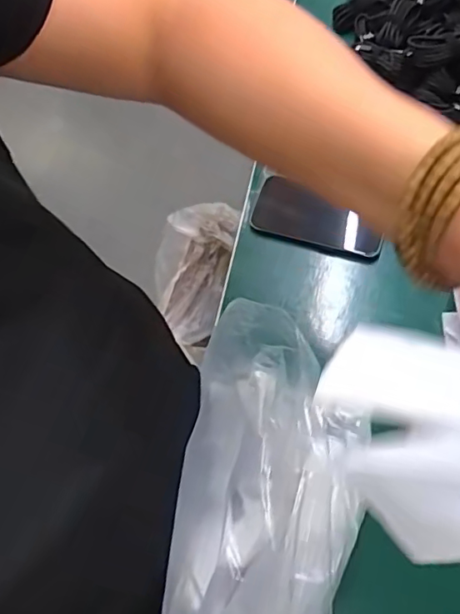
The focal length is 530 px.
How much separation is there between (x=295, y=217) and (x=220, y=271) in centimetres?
45.5

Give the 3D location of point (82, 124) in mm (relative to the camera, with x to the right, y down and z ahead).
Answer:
(-263, -345, 986)

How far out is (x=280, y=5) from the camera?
24.7cm

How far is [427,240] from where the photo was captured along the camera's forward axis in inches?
7.37

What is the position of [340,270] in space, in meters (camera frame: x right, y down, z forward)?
(0.125, -0.043, 0.563)

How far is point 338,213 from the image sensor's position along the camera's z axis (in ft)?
1.896

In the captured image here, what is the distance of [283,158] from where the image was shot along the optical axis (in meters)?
0.257

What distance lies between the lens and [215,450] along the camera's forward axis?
16.59 inches

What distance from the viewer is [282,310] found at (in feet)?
1.853

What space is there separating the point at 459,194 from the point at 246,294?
1.339ft

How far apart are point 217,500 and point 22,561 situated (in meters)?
0.144

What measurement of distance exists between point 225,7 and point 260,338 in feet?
1.173

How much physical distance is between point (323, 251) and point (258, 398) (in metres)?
0.206

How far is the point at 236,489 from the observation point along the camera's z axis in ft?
1.333

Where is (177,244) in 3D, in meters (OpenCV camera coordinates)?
(-0.085, -0.124, 0.987)

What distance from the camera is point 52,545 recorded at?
0.297m

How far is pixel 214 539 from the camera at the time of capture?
38.9 centimetres

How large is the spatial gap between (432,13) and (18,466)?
24.34 inches
